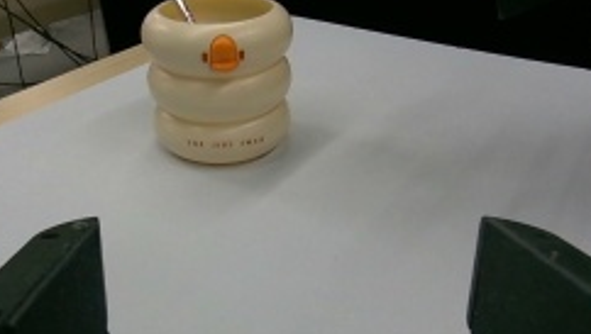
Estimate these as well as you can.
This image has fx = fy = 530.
Input: Judging by depth only, is the surface at (411, 266) nearer to the viewer than the surface at (133, 42)?
Output: yep
Input: What's the distance from my viewpoint to the surface at (91, 37)? (Unit: m) Digits only.
Output: 1.772
Input: Is the surface at (186, 332) set back farther from the camera than the surface at (416, 49)?
Output: nope
Input: camera to the surface at (489, 245) distance pls
(Unit: m) Digits only.
Output: 0.099
Input: Distance of the surface at (230, 47) from the lens? (Unit: m) Digits only.
Output: 0.326
